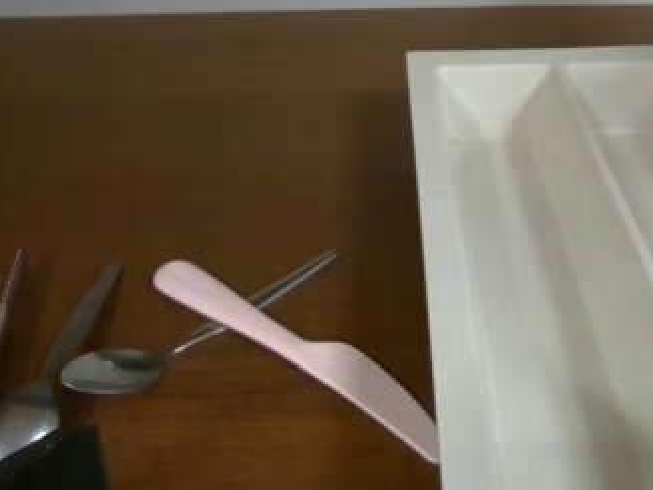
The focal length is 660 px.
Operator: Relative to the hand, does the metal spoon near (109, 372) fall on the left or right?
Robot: left
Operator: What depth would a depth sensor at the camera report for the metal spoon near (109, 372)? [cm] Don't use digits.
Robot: twenty-eight centimetres
